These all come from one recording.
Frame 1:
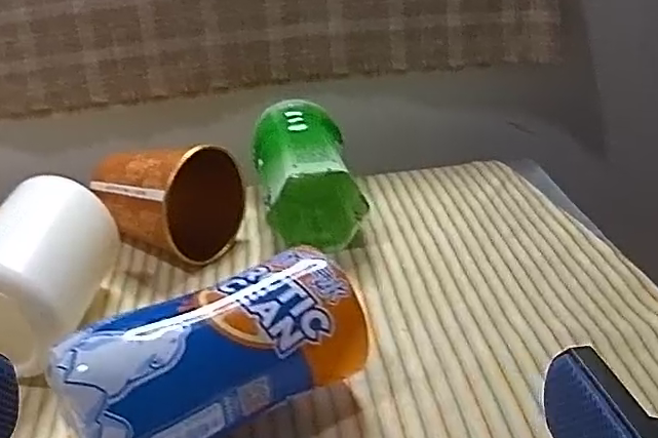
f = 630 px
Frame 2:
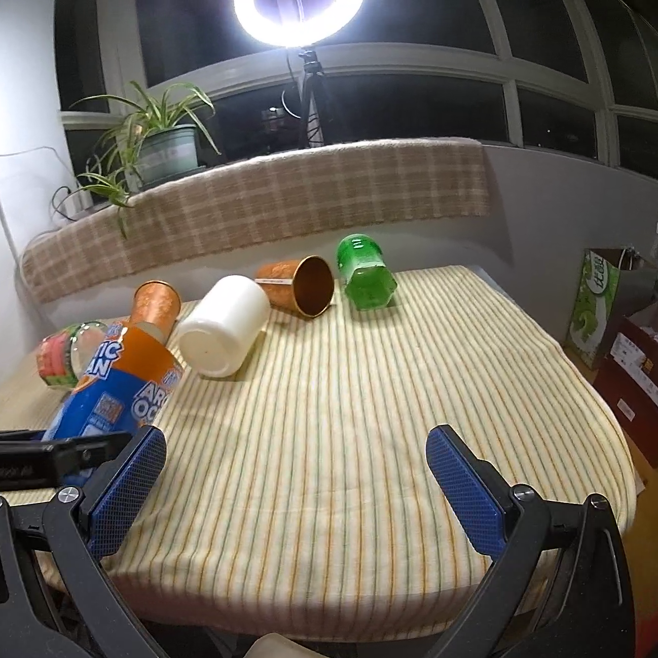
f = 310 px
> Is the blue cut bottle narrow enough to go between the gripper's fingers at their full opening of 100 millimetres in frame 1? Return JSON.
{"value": true}
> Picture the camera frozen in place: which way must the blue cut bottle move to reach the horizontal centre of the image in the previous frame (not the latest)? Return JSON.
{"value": "right"}
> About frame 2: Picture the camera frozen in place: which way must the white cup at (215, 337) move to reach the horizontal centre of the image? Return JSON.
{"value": "right"}
